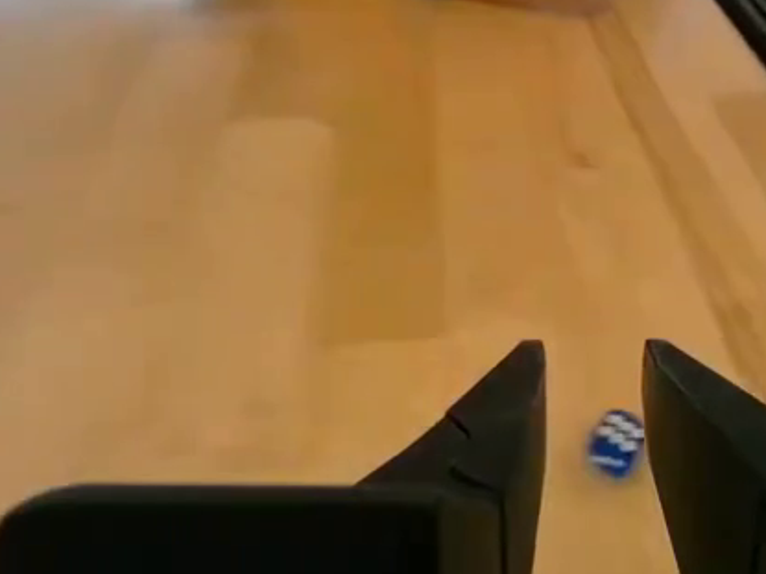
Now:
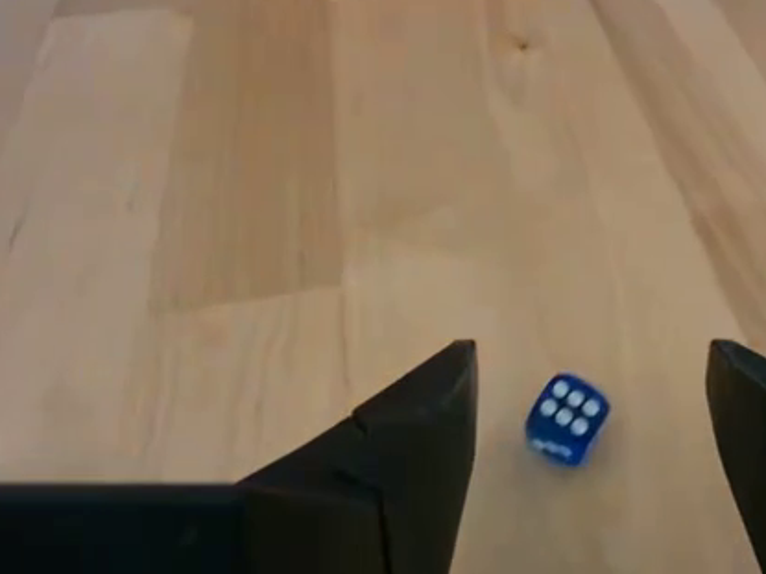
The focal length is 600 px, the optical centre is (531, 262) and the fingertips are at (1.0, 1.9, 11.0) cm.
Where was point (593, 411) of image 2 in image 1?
[639, 435]
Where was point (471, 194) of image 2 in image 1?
[545, 278]
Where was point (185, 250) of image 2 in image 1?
[336, 302]
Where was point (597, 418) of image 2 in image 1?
[640, 441]
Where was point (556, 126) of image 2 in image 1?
[609, 231]
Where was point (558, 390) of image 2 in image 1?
[612, 419]
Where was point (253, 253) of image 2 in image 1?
[386, 308]
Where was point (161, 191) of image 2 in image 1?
[315, 257]
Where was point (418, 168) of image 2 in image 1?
[505, 255]
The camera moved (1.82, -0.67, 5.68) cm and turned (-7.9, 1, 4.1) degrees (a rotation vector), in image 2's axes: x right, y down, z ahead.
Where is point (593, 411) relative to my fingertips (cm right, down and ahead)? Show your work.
Same point in image 1: (639, 435)
Lens distortion: small
With the camera's turn undone = (639, 435) rotated by (7.9, -1, -4.1) degrees = (634, 341)
Disparity in y = 341 - 411 = -70 px
Pixels from centre = 341 - 262 = 79 px
Depth = (focal length · move down - pixels from centre · move ahead) / disparity = (600 · (-0.67) - 79 · 5.68) / (-70) = (-402 - 448.72) / (-70) = -850.72 / (-70) = 12.2 cm
Right of the camera = (x - centre x) · depth / focal length = (593 - 531) · 12.2 / 600 = 1.3 cm
Down from the camera = (y - centre y) · depth / focal length = (411 - 262) · 12.2 / 600 = 3.0 cm
Offset = (right, down, depth) - fingertips = (1.3, 3.0, 12.2) - (1.0, 1.9, 11.0) = (0.3, 1.1, 1.2) cm
If I closed now, would that point be between the fingertips? maybe
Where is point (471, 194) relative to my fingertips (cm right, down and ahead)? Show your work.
Same point in image 1: (545, 278)
Lens distortion: small
With the camera's turn undone = (545, 278) rotated by (7.9, -1, -4.1) degrees = (533, 194)
Disparity in x = 533 - 471 = 62 px
Pixels from centre = 533 - 531 = 2 px
Depth = (focal length · move right - pixels from centre · move ahead) / disparity = (600 · 1.82 - 2 · 5.68) / 62 = (1092 - 11.36) / 62 = 1080.64 / 62 = 17.4 cm
Right of the camera = (x - centre x) · depth / focal length = (471 - 531) · 17.4 / 600 = -1.7 cm
Down from the camera = (y - centre y) · depth / focal length = (194 - 262) · 17.4 / 600 = -2.0 cm
Offset = (right, down, depth) - fingertips = (-1.7, -2.0, 17.4) - (1.0, 1.9, 11.0) = (-2.7, -3.9, 6.4) cm
If I closed now, would that point be between the fingertips? no
